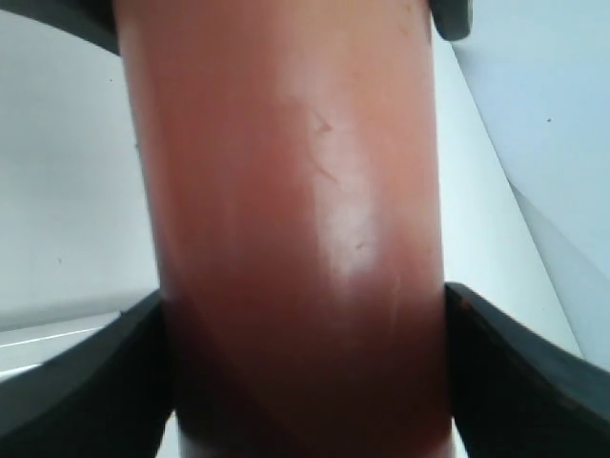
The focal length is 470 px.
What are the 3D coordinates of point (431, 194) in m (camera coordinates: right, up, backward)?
(0.028, 0.004, -0.103)

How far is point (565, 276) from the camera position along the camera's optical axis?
46.8 cm

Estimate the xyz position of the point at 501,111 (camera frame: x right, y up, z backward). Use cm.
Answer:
(21.7, 10.9, -52.2)

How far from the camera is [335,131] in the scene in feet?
0.283

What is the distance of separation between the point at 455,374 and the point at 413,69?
0.237ft

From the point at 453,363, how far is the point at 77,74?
0.278m

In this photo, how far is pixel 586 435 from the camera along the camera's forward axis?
6.9 cm

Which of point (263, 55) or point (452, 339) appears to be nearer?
point (263, 55)

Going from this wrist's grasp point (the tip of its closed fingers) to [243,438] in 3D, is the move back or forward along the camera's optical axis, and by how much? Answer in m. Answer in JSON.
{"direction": "back", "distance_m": 0.026}

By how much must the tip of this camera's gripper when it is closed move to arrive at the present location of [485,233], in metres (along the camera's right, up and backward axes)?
(0.173, 0.012, -0.335)

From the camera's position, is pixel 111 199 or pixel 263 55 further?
pixel 111 199

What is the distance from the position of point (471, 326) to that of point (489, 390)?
14mm

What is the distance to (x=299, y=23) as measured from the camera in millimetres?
83

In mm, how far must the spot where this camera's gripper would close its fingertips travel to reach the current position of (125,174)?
204

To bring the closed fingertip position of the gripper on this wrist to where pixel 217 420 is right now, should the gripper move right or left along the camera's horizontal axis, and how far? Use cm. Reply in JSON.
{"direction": "left", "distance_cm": 1.9}

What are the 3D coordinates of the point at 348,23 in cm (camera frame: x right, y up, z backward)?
(0.8, 3.4, -8.5)

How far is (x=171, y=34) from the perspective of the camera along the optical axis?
8.6 centimetres

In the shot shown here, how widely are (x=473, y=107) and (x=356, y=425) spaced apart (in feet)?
1.674

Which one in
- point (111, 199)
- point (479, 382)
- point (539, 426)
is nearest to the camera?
point (539, 426)

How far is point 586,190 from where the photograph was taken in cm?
44.7

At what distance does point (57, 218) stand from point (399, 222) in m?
0.219

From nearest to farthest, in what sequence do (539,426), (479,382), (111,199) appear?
(539,426) < (479,382) < (111,199)

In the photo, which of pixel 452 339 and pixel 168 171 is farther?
pixel 452 339

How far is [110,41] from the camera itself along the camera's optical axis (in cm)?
10.8

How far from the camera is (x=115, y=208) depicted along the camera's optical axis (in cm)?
27.1

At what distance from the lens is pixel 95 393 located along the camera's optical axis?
3.23 inches
